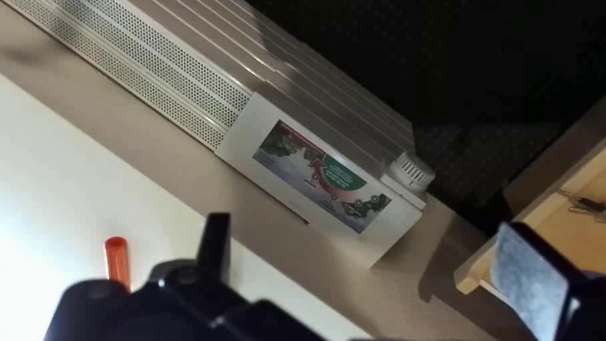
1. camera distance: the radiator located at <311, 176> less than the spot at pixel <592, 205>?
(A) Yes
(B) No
(B) No
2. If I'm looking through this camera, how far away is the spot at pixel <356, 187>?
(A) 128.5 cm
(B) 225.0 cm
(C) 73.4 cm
(C) 73.4 cm
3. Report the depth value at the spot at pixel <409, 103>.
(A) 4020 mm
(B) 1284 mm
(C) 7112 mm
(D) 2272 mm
(B) 1284 mm
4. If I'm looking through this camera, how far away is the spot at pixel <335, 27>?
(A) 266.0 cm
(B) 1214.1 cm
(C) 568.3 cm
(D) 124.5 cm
(D) 124.5 cm
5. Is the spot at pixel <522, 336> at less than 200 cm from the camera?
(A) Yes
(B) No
(A) Yes
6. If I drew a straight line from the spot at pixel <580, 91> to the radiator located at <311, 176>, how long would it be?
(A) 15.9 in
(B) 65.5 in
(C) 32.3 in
(C) 32.3 in
